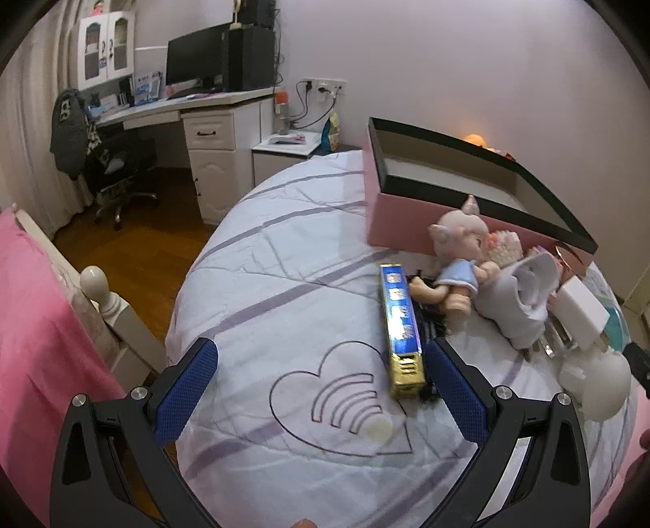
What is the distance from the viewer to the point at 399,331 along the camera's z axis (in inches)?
4.57

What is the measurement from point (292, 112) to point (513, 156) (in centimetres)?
135.8

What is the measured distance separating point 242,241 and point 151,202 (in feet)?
6.025

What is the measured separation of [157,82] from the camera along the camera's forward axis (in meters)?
1.224

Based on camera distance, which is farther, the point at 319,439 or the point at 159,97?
the point at 159,97

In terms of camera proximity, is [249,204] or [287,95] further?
[287,95]

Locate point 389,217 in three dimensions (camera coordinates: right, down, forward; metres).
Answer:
(0.051, -0.036, 0.173)

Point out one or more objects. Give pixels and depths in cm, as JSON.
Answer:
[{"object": "striped bed cover", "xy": [284, 251], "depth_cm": 17.3}, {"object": "long blue-and-gold box", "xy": [399, 325], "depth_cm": 11.9}]

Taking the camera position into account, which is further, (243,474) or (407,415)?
(407,415)

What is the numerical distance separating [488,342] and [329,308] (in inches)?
4.23

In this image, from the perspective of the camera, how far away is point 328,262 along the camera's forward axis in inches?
6.67

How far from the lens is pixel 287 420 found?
0.313 feet

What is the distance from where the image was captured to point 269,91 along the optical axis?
1080mm

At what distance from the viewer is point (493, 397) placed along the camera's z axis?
0.060m

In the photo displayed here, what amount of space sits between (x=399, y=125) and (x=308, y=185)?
19.5 centimetres

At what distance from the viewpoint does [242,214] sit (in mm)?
208

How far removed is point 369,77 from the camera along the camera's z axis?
3.429 ft

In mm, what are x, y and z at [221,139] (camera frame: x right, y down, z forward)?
(-442, -578, 968)
